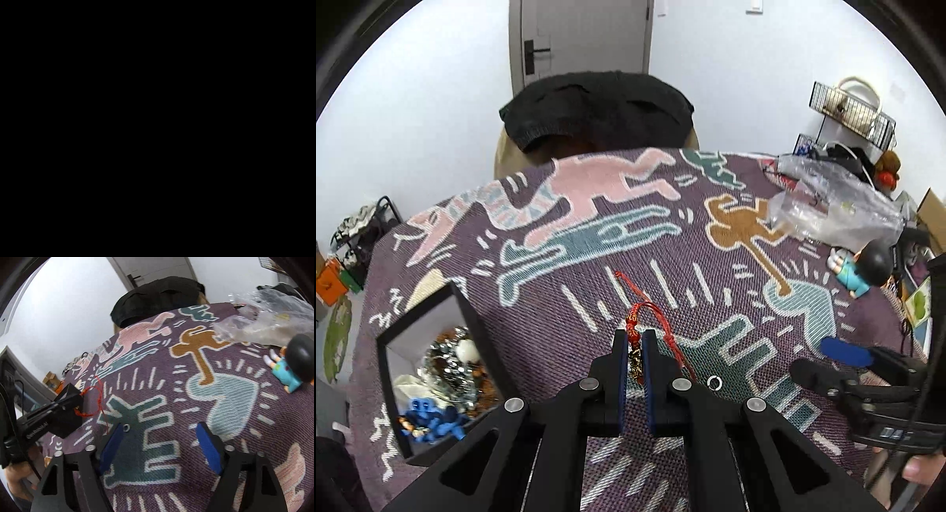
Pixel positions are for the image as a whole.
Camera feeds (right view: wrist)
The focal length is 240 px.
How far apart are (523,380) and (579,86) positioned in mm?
585

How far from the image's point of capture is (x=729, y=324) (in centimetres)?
21.4

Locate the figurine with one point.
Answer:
[862,268]

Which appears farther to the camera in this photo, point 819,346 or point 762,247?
point 762,247

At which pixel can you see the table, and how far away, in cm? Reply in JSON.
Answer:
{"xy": [553, 299], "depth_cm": 22.2}

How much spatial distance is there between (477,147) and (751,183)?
59.62 inches

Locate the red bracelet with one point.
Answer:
(633, 329)

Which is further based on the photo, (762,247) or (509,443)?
(762,247)

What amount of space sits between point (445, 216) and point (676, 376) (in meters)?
0.379

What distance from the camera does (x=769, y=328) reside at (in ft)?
0.696

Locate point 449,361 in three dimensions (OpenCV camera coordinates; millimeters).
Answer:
(-149, 71, 146)

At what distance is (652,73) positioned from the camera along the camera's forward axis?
1.196 metres

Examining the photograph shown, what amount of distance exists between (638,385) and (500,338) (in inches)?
5.08

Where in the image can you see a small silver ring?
(715, 382)

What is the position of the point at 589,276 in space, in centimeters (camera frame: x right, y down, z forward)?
(-4.4, 0.3, 24.2)

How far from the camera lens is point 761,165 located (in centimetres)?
44.5

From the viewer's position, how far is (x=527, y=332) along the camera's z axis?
0.652 feet

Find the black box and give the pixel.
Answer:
[477,327]

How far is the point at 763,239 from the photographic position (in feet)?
0.971

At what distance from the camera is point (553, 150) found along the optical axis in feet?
1.542

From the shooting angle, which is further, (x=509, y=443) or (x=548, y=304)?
(x=548, y=304)

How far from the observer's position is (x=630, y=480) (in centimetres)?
12.6

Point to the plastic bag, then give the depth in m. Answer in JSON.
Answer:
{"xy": [832, 209], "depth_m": 0.256}
